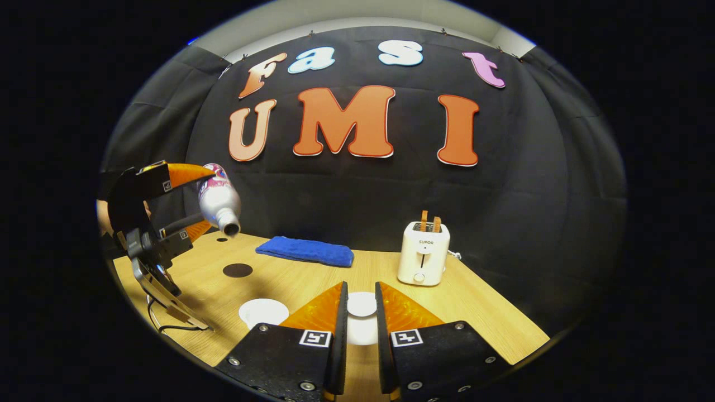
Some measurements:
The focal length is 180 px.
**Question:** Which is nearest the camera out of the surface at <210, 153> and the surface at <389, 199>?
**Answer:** the surface at <389, 199>

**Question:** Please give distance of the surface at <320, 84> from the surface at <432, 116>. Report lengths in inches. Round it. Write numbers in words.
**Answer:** nineteen inches

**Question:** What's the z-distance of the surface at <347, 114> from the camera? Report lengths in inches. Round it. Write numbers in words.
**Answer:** twenty-three inches

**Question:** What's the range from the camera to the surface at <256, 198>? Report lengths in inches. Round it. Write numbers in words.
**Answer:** twenty-nine inches

